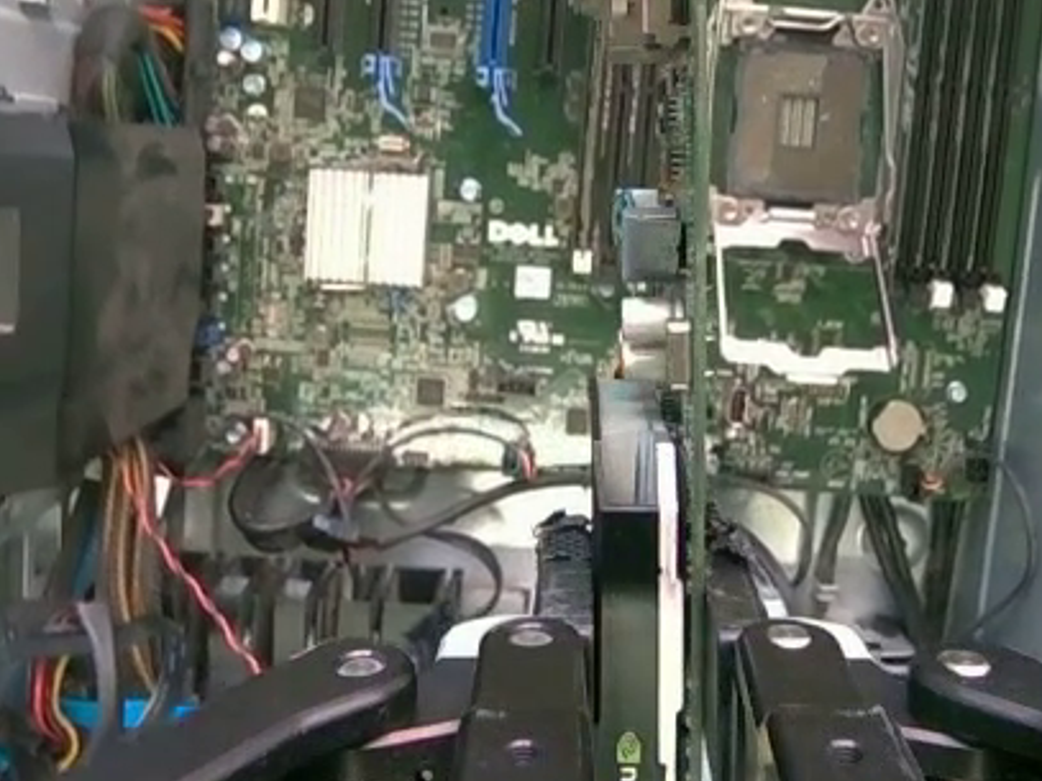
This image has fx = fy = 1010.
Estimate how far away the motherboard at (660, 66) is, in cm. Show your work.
True span ≈ 30.4 cm
Edge pixels: (218, 38), (1030, 90)
Span in the image = √((1030 − 218)² + (90 − 38)²) = 814 px
Distance from the camera = focal length × true span ÷ span in the image = 1010 × 30.4 ÷ 814 = 37.7 cm
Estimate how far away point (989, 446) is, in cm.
39.8
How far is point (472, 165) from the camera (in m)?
0.379
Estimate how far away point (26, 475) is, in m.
0.260
